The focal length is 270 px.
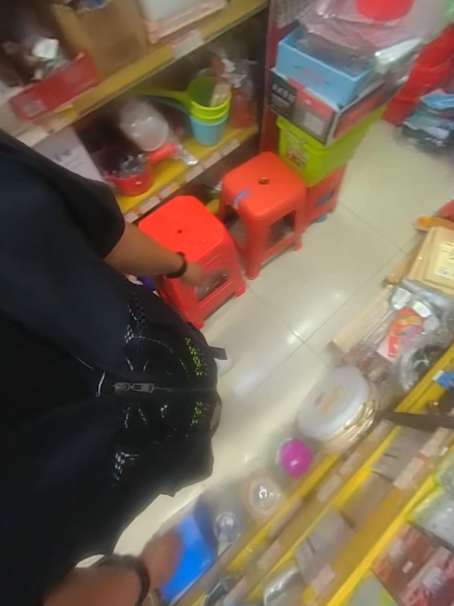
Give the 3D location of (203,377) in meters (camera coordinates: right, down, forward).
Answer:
(-0.033, 0.105, 0.386)

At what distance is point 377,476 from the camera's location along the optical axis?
2.754 ft

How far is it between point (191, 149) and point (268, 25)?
1.491 ft

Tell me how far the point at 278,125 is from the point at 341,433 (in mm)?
1268

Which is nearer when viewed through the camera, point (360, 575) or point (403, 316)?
point (360, 575)

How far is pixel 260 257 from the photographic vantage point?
1447 mm

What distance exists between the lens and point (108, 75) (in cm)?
68.0

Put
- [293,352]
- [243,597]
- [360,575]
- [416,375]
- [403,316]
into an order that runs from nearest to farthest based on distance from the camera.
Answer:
[360,575], [243,597], [416,375], [403,316], [293,352]

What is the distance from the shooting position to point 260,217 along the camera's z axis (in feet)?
3.892

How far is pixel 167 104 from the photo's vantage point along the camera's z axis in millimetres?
1053

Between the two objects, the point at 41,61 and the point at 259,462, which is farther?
the point at 259,462

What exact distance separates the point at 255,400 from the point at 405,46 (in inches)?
60.73

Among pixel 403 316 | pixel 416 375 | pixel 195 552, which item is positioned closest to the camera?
pixel 195 552

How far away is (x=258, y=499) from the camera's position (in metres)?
1.055

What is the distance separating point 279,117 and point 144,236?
0.917m

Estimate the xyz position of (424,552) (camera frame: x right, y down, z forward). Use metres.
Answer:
(0.369, 0.464, 0.513)

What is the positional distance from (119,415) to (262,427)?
4.470 feet

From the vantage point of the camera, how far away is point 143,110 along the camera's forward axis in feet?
2.841

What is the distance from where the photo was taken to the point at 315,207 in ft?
5.008

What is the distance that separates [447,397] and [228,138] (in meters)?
1.276

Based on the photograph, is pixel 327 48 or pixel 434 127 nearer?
pixel 327 48

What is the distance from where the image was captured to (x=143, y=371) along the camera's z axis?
28.1cm

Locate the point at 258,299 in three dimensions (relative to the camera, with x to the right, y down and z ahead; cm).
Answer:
(17.8, -1.9, 154.5)
